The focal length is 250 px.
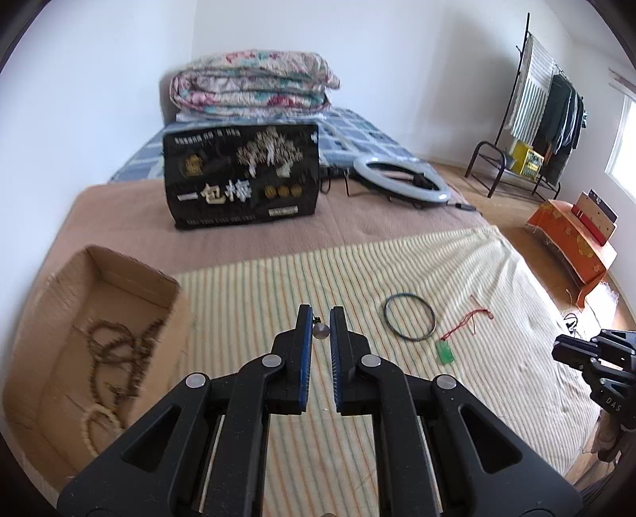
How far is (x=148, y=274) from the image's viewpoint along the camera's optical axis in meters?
0.200

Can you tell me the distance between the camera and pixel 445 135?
5.532ft

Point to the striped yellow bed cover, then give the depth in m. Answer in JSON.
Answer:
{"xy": [487, 371], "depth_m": 0.227}

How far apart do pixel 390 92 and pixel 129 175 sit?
161.8 cm

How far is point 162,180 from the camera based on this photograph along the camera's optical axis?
1.409 feet

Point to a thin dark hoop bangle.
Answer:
[409,317]

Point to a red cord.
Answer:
(458, 326)

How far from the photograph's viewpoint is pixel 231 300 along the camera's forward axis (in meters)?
0.263

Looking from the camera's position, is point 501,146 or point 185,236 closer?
point 185,236

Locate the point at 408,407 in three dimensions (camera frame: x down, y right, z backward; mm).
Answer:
(43, 25, -54)

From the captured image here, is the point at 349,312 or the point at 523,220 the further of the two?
the point at 523,220

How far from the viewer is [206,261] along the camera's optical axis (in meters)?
0.303

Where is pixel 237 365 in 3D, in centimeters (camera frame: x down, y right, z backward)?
(11.0, -7.8, -21.0)

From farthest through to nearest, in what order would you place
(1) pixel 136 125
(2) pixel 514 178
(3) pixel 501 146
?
(2) pixel 514 178 → (3) pixel 501 146 → (1) pixel 136 125

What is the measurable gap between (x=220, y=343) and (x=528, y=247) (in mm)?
1701

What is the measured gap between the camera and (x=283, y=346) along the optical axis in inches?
3.47

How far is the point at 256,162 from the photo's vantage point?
1.098 ft

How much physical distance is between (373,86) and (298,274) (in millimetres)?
1580

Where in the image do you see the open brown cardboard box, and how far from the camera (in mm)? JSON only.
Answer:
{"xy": [131, 275], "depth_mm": 209}

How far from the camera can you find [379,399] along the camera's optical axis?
0.202ft

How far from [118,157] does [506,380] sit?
98.9 cm

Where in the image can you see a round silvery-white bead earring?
[321, 331]
